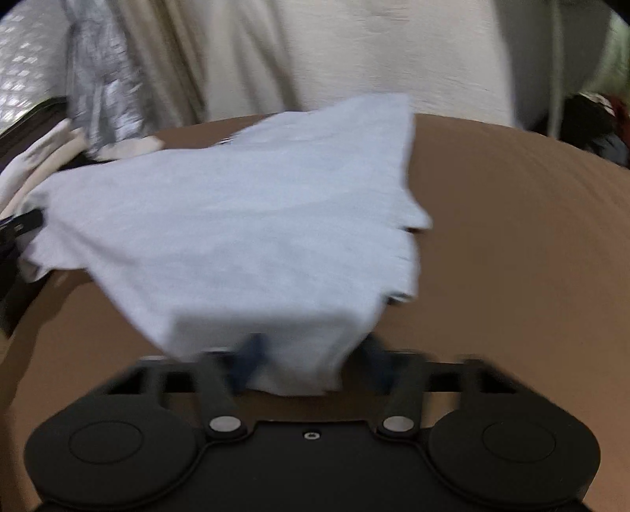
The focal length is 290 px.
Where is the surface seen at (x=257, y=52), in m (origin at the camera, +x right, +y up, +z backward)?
(-0.129, 0.553, -0.561)

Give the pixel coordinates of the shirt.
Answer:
(252,221)

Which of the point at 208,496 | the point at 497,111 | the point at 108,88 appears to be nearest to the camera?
the point at 208,496

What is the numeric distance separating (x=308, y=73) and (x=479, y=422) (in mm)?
639

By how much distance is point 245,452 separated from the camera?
4.9 cm

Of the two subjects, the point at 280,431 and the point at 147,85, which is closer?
the point at 280,431

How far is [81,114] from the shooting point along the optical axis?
2.464 feet

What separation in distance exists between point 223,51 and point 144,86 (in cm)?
49.2

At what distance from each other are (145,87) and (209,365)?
4.173 feet

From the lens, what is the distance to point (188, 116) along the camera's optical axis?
104.3 cm

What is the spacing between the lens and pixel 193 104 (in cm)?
103.6

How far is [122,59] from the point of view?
724mm

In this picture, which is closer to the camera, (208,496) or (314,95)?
(208,496)

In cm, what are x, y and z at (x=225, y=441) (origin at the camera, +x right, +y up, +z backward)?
(-1.7, -3.4, -5.2)

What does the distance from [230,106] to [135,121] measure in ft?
1.652

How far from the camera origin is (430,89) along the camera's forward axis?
447 mm

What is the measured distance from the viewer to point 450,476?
0.040m

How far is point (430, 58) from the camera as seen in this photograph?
0.408 metres
